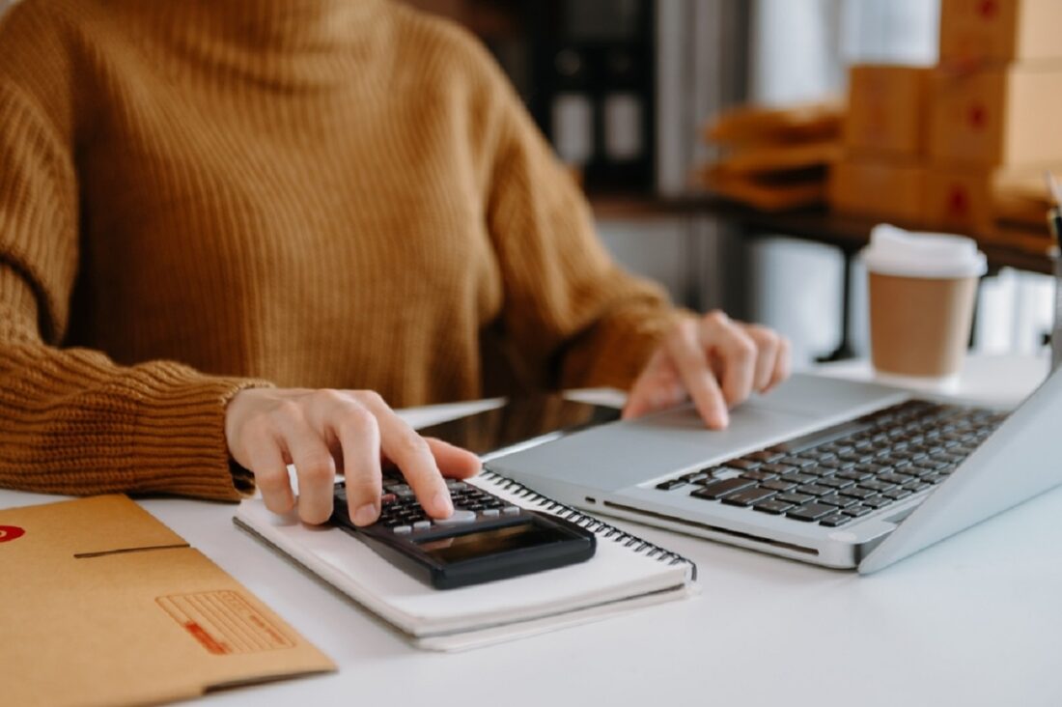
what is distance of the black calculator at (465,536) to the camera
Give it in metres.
about 1.05 m

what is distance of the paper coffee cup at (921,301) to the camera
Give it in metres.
about 1.49 m

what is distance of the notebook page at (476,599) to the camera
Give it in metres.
about 1.00 m

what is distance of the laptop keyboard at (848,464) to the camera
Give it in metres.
about 1.20 m

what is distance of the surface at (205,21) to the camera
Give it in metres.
about 1.68 m

